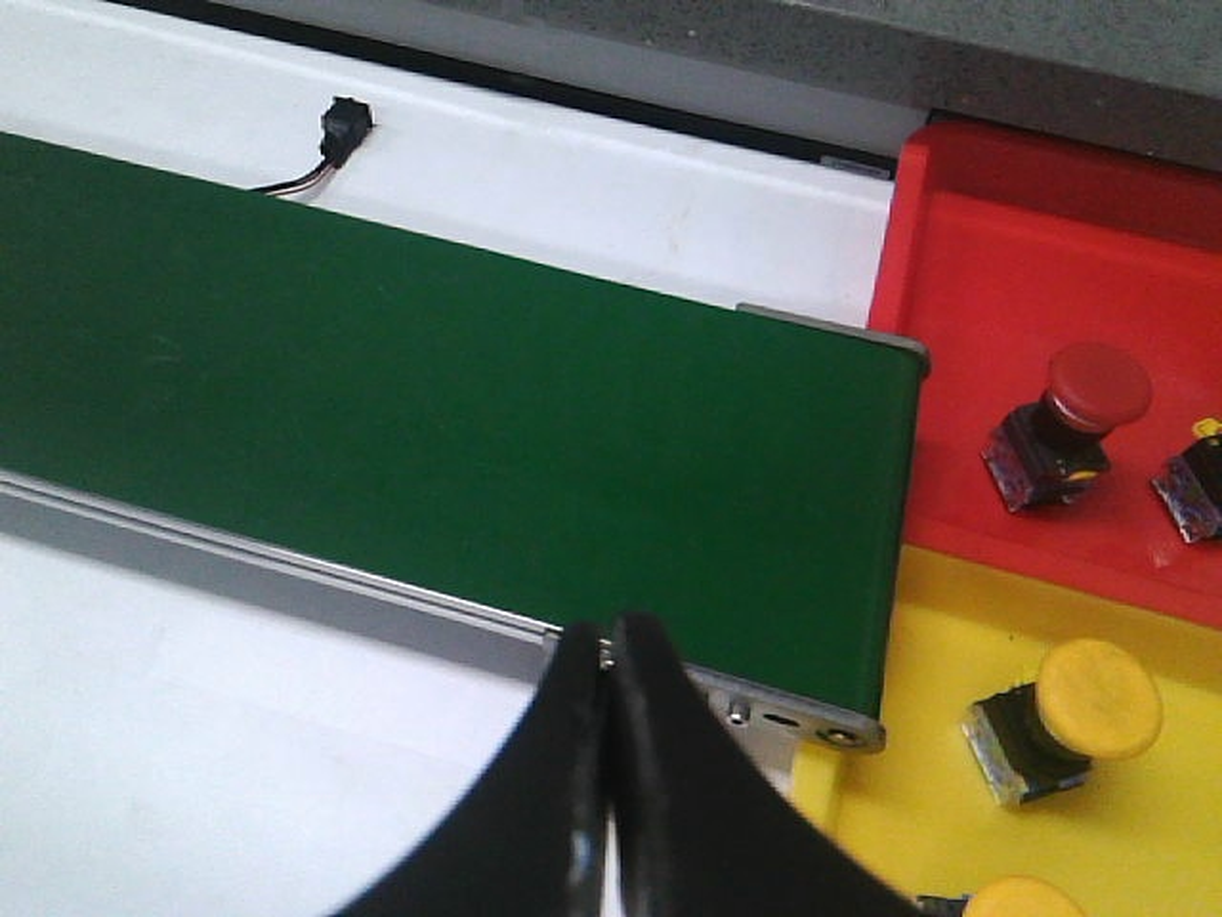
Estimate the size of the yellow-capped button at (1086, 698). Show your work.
Actual span ≈ 3.8 cm
Edge pixels: (1035, 698), (1159, 698)
Span in pixels = 1159 − 1035 = 124 px
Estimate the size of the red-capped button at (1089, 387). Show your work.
Actual span ≈ 3.8 cm
Edge pixels: (1054, 403), (1141, 366)
Span in pixels = √((1141 − 1054)² + (403 − 366)²) = 95 px
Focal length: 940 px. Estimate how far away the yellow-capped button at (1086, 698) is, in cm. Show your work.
Distance from the camera = focal length × actual span / span in pixels = 940 × 3.8 / 124 = 28.8 cm
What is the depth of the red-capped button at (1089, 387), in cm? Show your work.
Distance from the camera = focal length × actual span / span in pixels = 940 × 3.8 / 95 = 37.6 cm
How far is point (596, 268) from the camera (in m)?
0.48
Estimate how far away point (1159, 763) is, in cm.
36.0
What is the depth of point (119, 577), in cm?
38.7
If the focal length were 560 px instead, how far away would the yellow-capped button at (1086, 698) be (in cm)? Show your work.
Distance from the camera = focal length × actual span / span in pixels = 560 × 3.8 / 124 = 17.2 cm
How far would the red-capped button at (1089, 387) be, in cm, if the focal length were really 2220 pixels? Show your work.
Distance from the camera = focal length × actual span / span in pixels = 2220 × 3.8 / 95 = 88.8 cm
